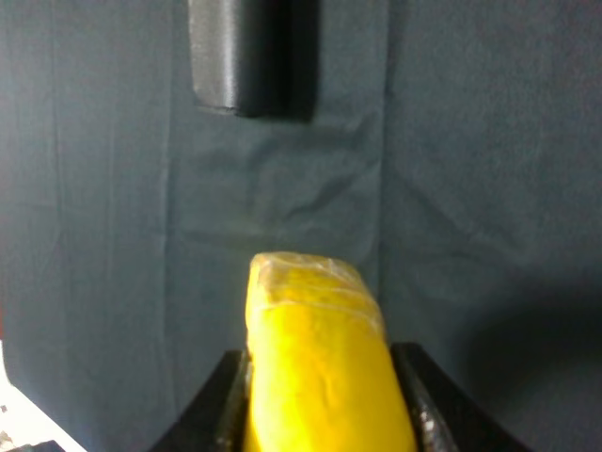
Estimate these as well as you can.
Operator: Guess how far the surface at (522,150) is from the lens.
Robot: 9 inches from the camera.
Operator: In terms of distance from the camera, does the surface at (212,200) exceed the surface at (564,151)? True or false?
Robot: True
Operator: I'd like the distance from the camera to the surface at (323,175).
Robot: That's 12 inches.
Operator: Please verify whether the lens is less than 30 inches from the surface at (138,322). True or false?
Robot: True
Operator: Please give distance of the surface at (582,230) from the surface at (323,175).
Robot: About 5 inches apart.
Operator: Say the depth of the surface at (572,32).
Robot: It's roughly 9 inches from the lens.
